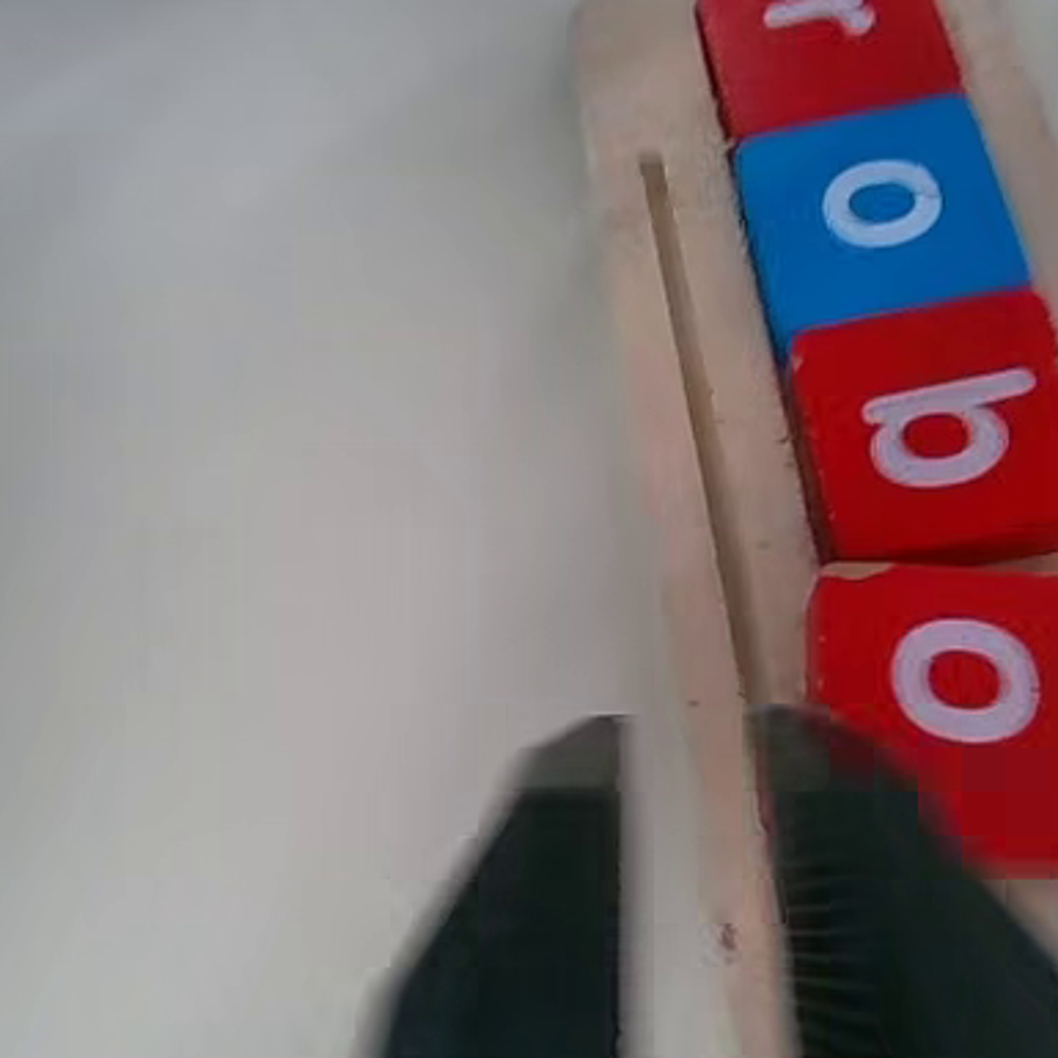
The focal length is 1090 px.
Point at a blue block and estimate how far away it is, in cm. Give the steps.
Location: (878, 212)
Edges: (751, 252), (996, 180)
Size in the image = sqrt((996 - 751)^2 + (252 - 180)^2) = 255 px
True size ≈ 3.3 cm
Depth = focal length * true size / size in the image = 1090 * 3.3 / 255 = 14.1 cm
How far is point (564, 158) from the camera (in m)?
0.170
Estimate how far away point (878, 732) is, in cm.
11.1
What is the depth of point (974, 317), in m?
0.133
